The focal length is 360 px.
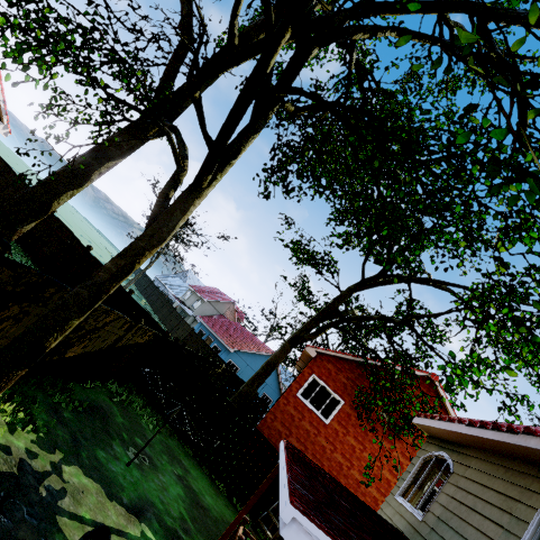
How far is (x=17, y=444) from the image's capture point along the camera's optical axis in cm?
651

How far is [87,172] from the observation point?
967cm

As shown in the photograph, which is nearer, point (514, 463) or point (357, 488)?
point (514, 463)

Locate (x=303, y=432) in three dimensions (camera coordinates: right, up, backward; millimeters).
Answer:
(1549, -8023, -19169)

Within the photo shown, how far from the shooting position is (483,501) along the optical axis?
757 cm

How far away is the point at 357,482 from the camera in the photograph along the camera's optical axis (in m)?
18.5

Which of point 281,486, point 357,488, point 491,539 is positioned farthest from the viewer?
point 357,488

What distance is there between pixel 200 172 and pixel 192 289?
191ft

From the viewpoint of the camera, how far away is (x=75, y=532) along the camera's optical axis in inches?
242

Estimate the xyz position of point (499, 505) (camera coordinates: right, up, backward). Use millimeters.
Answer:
(3950, -4060, -7104)

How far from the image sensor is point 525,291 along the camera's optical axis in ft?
32.3

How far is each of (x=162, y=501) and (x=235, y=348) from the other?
31654mm

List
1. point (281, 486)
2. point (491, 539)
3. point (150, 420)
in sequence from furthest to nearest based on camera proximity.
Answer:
1. point (150, 420)
2. point (491, 539)
3. point (281, 486)

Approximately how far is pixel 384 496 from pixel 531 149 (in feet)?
67.1

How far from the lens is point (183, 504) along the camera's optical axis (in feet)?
34.0

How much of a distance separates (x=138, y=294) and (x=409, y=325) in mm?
44430

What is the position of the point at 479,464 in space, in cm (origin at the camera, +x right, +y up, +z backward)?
(438, -403, -846)

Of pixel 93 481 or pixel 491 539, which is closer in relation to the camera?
pixel 491 539

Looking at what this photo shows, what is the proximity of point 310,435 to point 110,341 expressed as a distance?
1238 centimetres

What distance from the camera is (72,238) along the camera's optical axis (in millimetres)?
17169

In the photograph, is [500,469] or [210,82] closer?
[500,469]

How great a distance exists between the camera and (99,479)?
25.8 ft

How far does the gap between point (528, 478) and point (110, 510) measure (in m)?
7.69
